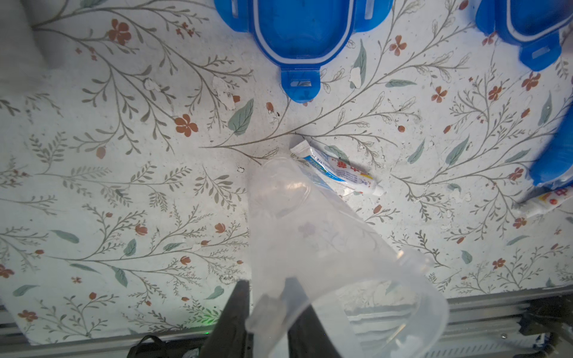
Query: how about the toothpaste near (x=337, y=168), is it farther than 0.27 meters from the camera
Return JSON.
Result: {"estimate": false}
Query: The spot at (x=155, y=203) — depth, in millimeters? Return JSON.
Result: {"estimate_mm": 202}
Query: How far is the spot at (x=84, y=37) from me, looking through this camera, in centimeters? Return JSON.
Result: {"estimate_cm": 15.0}
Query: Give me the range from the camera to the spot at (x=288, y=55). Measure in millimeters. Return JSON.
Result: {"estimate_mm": 161}
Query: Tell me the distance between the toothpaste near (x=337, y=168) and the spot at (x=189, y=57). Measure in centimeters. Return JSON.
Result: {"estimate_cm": 15.9}
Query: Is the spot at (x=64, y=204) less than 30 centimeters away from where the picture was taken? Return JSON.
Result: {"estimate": true}
